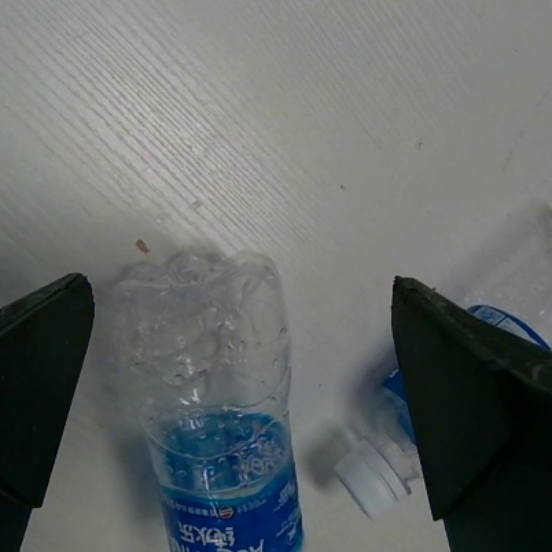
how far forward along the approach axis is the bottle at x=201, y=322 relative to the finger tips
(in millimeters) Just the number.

31

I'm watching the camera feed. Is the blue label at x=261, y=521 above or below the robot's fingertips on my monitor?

Below.

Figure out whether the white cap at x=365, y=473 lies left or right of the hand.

right

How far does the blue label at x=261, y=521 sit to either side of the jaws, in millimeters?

right 7

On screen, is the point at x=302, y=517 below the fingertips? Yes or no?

Yes.

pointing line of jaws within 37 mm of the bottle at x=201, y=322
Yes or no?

No.

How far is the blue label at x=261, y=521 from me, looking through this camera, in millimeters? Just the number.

196

